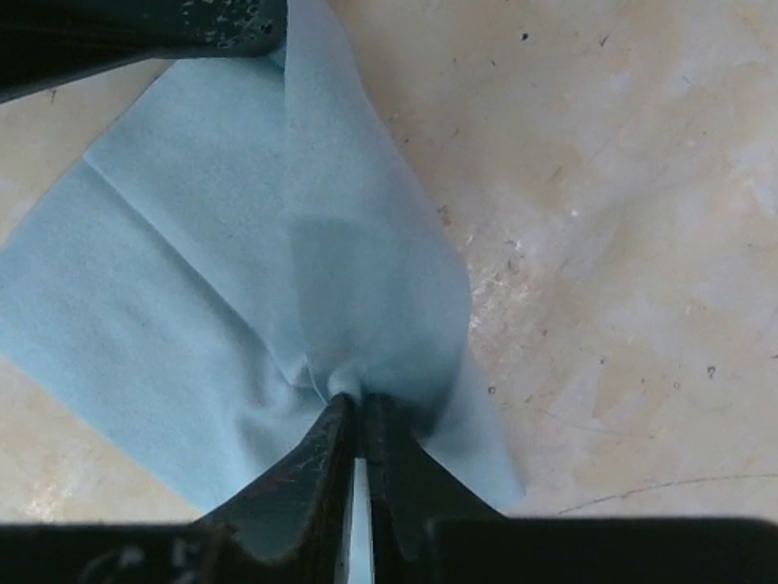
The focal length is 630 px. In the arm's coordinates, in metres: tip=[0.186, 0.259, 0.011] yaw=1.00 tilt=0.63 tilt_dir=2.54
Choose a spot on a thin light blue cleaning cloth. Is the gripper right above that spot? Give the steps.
Thin light blue cleaning cloth: at (242, 261)
Going straight down, the gripper lands at: (363, 403)
Offset right in the image ≈ -0.027 m
Offset up in the image ≈ 0.035 m
Image right, in the arm's axes = (cos(yaw), sin(yaw)) = (cos(1.00), sin(1.00)) = (0.540, 0.841)
Image up, in the arm's axes = (-sin(yaw), cos(yaw)) = (-0.841, 0.540)
Move = offset right * image right + offset up * image up = -0.027 * (0.540, 0.841) + 0.035 * (-0.841, 0.540) = (-0.044, -0.004) m
Target = tip + move = (0.186, 0.259) + (-0.044, -0.004) = (0.142, 0.255) m
Distance to move = sqrt((-0.044)^2 + (-0.004)^2) = 0.044 m
Lined up (within 0.02 m)? 0.044 >= 0.02, so no
